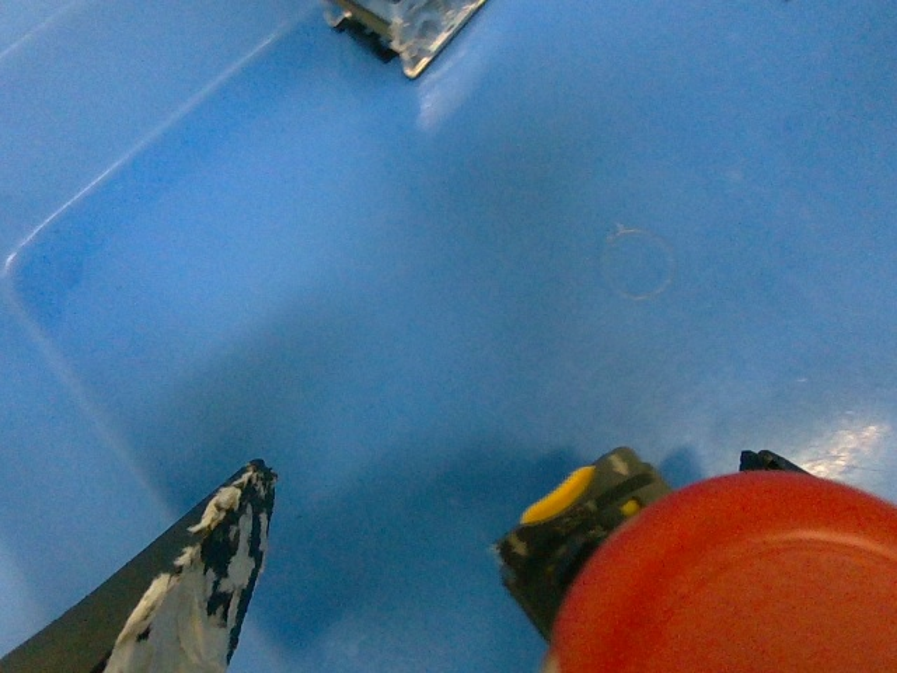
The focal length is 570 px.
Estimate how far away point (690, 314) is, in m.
0.119
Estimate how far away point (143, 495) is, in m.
0.117
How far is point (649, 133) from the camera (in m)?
0.128
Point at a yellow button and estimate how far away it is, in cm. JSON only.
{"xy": [578, 483], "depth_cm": 8.6}
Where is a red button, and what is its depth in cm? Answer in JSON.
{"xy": [754, 571], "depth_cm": 6.2}
